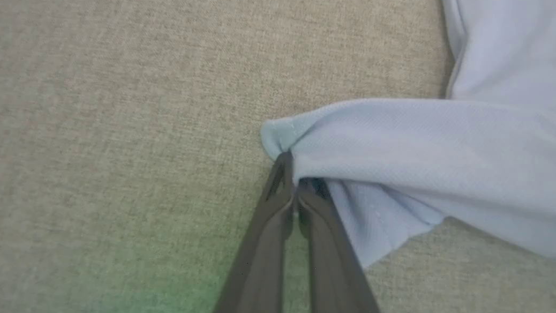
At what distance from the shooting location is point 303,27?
0.375ft

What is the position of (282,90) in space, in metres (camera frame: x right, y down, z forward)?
(0.001, -0.027, 0.105)

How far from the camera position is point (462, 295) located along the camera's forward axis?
0.093 meters

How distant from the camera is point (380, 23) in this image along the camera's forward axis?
0.119 meters

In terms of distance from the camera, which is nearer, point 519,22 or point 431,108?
point 431,108

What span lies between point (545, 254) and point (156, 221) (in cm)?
14.6

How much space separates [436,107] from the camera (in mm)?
98

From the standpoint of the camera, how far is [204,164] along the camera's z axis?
0.096m

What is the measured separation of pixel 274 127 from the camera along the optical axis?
0.320ft

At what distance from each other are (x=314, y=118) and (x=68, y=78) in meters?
0.097

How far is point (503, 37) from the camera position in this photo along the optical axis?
11.6cm

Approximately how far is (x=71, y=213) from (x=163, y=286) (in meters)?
0.040

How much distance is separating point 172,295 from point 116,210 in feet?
0.110

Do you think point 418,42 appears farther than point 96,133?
Yes

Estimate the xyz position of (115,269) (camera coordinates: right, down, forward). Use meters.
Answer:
(-0.052, 0.036, 0.087)

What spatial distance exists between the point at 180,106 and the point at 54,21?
0.236 ft

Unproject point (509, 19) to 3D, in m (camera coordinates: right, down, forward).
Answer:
(0.113, -0.067, 0.119)

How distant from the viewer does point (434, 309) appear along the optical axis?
0.091m

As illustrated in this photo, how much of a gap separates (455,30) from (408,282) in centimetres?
11.2

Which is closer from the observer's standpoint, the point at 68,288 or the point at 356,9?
the point at 68,288

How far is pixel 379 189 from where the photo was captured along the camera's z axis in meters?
0.098
